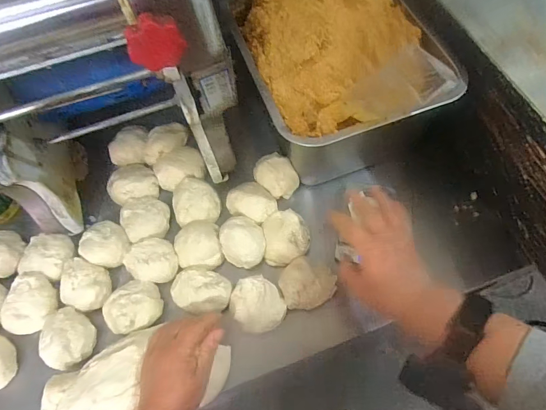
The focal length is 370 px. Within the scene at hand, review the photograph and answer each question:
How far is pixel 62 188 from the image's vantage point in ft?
1.70

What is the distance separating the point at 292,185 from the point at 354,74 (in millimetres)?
181

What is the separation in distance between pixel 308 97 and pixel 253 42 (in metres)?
0.11

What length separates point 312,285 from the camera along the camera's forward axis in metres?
0.47

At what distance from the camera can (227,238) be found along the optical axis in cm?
50.2

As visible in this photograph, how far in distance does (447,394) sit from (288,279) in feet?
0.73

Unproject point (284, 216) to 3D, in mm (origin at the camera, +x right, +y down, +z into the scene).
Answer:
(17, 17, 528)

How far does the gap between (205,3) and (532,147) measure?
1.301 ft

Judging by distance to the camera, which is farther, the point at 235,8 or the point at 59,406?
the point at 235,8

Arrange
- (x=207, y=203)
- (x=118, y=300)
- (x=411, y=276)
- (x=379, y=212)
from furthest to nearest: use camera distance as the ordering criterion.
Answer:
1. (x=207, y=203)
2. (x=118, y=300)
3. (x=379, y=212)
4. (x=411, y=276)

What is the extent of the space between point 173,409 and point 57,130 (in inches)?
16.56

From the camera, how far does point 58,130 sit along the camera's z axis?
1.811ft

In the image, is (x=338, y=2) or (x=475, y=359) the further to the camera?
(x=338, y=2)

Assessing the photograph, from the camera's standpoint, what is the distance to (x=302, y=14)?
497 mm

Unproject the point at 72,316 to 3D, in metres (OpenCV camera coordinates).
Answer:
(-0.258, 0.144, 0.484)

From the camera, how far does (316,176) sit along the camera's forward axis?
0.59 m

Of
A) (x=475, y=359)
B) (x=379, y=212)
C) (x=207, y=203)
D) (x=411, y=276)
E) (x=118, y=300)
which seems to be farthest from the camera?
(x=207, y=203)

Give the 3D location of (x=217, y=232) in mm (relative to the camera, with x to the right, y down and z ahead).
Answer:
(-78, 39, 524)

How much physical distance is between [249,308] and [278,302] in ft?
0.12

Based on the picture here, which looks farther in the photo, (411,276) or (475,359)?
(411,276)

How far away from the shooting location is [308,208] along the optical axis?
61.4cm

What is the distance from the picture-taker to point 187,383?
1.283 feet

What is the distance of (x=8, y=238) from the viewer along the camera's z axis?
1.775 feet
